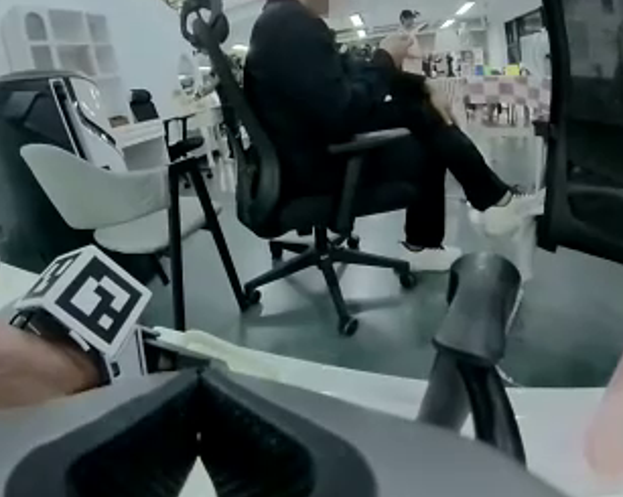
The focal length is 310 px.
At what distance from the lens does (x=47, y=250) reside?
0.804 meters

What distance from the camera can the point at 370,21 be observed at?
4652 mm

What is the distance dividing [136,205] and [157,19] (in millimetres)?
3677

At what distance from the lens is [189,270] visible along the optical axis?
1470 mm

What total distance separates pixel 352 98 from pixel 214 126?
3411 mm

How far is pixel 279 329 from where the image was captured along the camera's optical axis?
3.595 ft

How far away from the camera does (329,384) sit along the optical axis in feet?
1.078

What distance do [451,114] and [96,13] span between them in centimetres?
308.9

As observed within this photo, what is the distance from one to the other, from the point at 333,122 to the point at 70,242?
995 millimetres

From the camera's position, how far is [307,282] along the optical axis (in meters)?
1.328

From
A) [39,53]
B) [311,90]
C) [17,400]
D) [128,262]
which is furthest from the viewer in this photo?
[39,53]

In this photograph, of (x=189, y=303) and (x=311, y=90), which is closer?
(x=311, y=90)

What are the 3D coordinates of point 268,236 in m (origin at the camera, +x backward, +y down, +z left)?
(-1.027, -0.040, 0.139)

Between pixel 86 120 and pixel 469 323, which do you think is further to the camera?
pixel 86 120

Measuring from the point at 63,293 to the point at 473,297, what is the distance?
0.818ft

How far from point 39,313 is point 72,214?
0.680m

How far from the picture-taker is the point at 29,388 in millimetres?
141

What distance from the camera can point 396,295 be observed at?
1.225 metres

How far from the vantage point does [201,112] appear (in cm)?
334.2

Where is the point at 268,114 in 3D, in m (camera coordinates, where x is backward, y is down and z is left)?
(-0.784, -0.361, 0.100)

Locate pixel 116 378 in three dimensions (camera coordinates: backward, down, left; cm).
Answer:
(-17.7, 9.6, 12.9)

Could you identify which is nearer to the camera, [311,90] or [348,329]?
[311,90]

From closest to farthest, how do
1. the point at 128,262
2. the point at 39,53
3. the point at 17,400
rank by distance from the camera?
the point at 17,400 → the point at 128,262 → the point at 39,53
